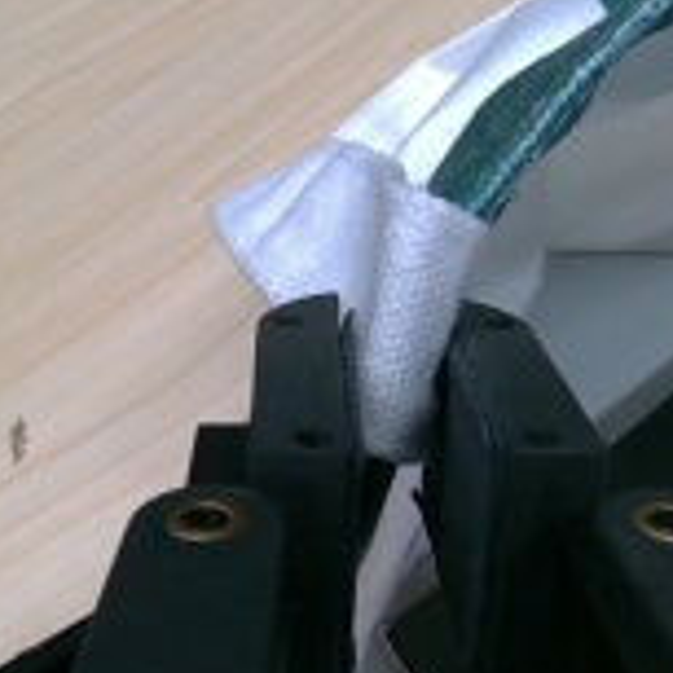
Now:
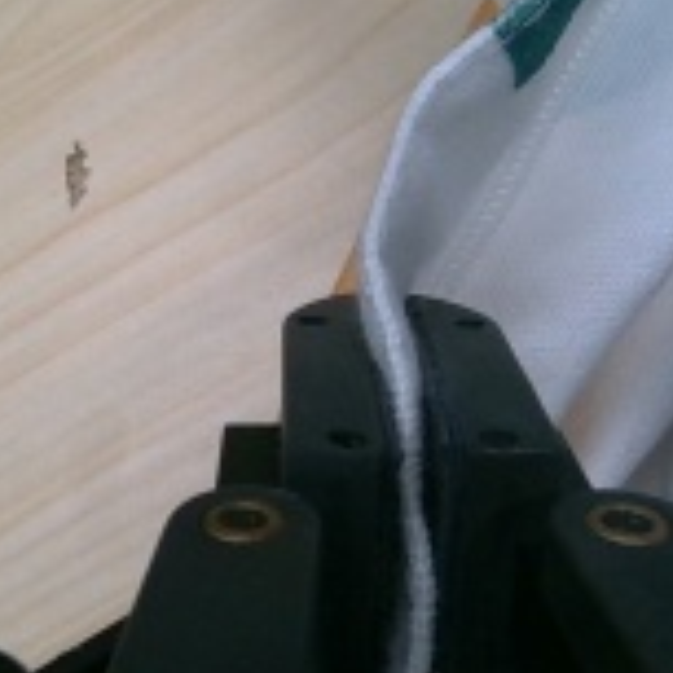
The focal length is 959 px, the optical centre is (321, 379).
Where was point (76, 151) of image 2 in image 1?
[18, 424]
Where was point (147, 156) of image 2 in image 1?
[69, 426]
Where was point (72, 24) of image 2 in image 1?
[18, 335]
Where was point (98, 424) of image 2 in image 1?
[31, 619]
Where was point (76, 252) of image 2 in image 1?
[18, 496]
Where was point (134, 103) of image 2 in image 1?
[60, 389]
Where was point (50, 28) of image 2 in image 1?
[2, 338]
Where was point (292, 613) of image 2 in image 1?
on the gripper
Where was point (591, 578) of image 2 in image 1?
on the gripper
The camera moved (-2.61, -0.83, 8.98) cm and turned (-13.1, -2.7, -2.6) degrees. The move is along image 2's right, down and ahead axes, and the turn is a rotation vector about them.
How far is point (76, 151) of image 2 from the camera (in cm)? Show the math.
Match in image 1: (18, 424)
Lens distortion: small
Corrected for the turn = (18, 424) rotated by (13.1, 2.7, 2.6) degrees = (66, 191)
Shift in y = 191 − 151 = 40 px
Pixels from centre = 191 − 379 = -188 px
Depth = (focal length × move down − pixels from centre × move ahead) / shift = (959 × (-0.83) − (-188) × 8.98) / 40 = (-795.97 − (-1688.24)) / 40 = 892.27 / 40 = 22.3 cm
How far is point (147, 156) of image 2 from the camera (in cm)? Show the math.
Match in image 1: (69, 426)
Lens distortion: small
Corrected for the turn = (69, 426) rotated by (13.1, 2.7, 2.6) degrees = (116, 195)
Shift in y = 195 − 156 = 39 px
Pixels from centre = 195 − 379 = -184 px
Depth = (focal length × move down − pixels from centre × move ahead) / shift = (959 × (-0.83) − (-184) × 8.98) / 39 = (-795.97 − (-1652.32)) / 39 = 856.35 / 39 = 22.0 cm
